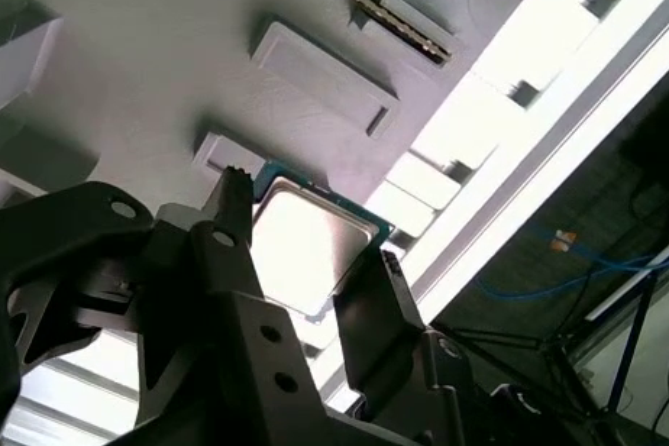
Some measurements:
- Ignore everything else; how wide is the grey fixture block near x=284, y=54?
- 16 millimetres
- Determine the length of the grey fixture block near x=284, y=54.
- 57 millimetres
